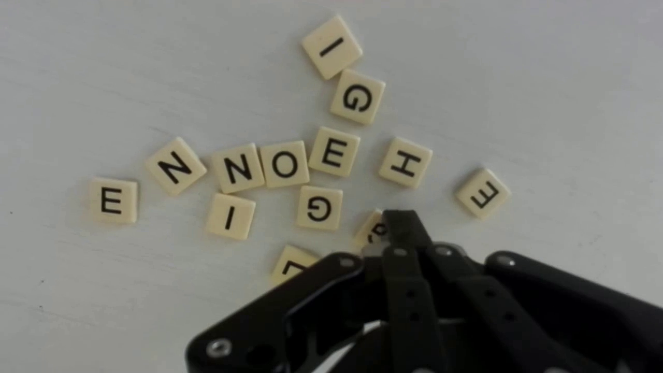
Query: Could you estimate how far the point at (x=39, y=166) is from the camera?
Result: Its depth is about 15.8 cm.
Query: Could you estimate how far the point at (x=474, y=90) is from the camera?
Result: Its depth is about 16.3 cm.
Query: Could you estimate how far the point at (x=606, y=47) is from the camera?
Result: Its depth is about 16.2 cm.
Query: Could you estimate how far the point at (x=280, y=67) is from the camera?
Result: Its depth is about 15.4 cm.
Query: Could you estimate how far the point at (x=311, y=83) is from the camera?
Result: Its depth is about 15.7 cm.
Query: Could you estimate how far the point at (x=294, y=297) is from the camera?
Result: Its depth is about 10.3 cm.
